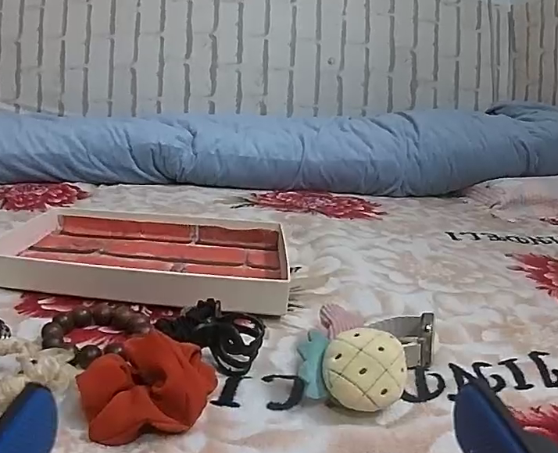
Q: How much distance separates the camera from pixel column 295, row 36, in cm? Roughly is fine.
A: 144
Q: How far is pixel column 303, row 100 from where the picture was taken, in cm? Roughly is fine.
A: 149
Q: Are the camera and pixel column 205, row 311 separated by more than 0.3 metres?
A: yes
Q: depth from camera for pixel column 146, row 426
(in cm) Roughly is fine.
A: 25
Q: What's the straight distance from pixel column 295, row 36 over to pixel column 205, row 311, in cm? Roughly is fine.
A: 127
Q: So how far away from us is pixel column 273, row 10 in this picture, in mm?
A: 1409
